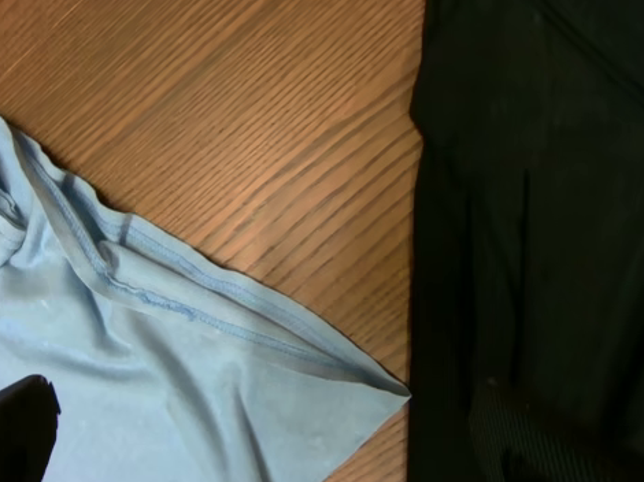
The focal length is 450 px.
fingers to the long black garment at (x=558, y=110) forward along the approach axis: 0.183 m
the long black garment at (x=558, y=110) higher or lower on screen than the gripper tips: Higher
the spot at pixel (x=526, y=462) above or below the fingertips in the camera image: Below
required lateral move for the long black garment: Right
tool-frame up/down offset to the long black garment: 0.034 m up
